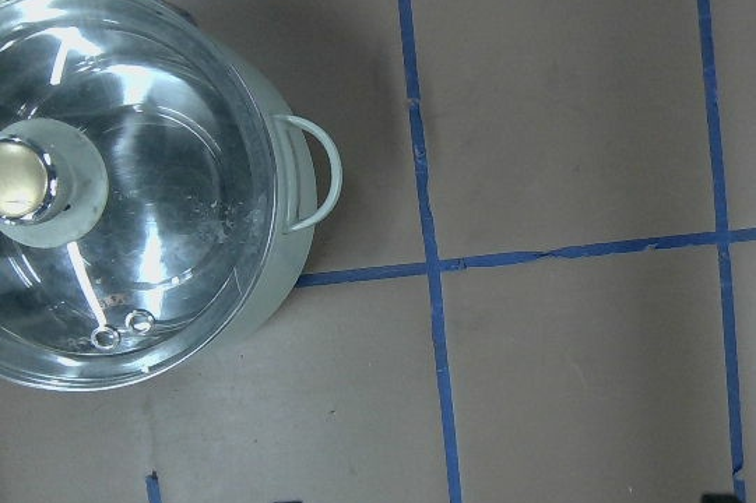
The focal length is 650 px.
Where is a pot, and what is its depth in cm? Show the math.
Position in the image: (287, 257)
Edge pixels: (171, 6), (171, 368)
Size in pixels = 368 - 6 = 362 px
Physical size ≈ 21.5 cm
Distance = focal length · physical size / size in pixels = 650 · 21.5 / 362 = 38.6 cm
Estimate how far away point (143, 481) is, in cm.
52.9
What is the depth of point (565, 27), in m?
0.510
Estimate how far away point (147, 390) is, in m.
0.525
